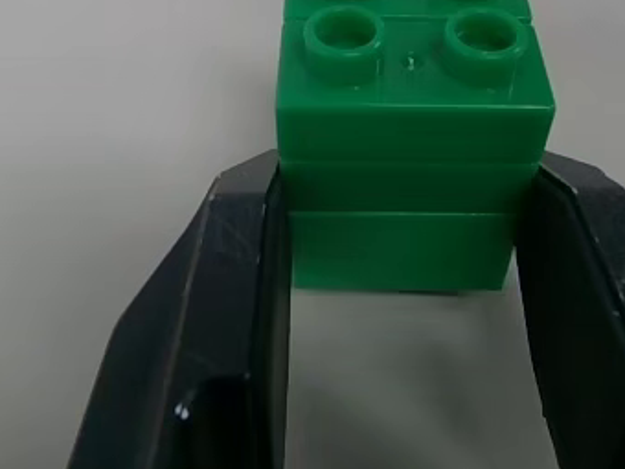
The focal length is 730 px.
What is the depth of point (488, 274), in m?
0.10
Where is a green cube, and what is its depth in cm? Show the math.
Position in the image: (412, 107)
Edge pixels: (276, 111), (553, 115)
Span in the image = sqrt((553 - 276)^2 + (115 - 111)^2) = 277 px
Real span ≈ 3.1 cm
Depth = focal length * real span / span in the image = 730 * 3.1 / 277 = 8.2 cm
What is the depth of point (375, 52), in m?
0.08
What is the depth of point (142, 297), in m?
0.07
